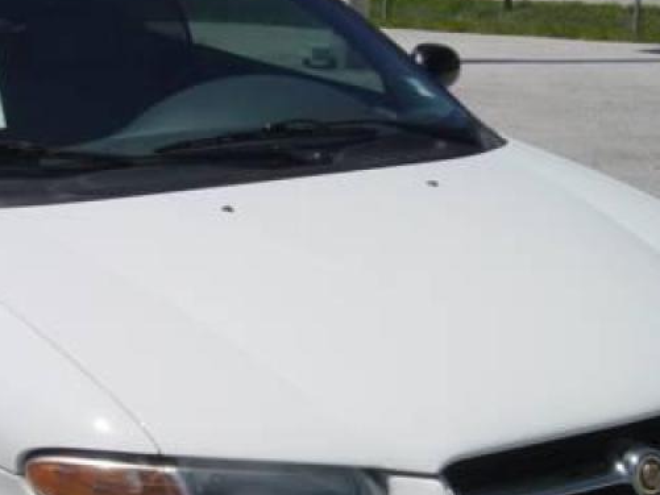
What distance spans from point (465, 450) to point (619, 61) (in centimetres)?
1172

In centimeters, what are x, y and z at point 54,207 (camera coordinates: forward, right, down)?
(333, -59, -9)

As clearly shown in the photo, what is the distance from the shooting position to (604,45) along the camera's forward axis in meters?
15.4

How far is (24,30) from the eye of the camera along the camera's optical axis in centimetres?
381

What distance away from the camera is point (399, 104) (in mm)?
4143

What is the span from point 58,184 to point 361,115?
0.92 m

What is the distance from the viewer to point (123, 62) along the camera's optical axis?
3846 mm

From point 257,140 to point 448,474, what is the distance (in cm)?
137

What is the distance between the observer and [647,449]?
276 cm

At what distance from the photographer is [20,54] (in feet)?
12.3

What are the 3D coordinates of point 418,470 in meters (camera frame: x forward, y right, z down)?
(2.56, 0.14, 0.36)

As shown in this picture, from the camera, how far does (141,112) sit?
3736 mm

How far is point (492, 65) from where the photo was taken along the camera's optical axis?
13581mm

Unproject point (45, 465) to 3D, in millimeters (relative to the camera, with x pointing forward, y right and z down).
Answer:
(2554, -469, 359)

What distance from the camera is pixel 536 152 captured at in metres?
4.21

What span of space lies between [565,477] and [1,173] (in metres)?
1.45

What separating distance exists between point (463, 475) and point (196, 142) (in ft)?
4.40
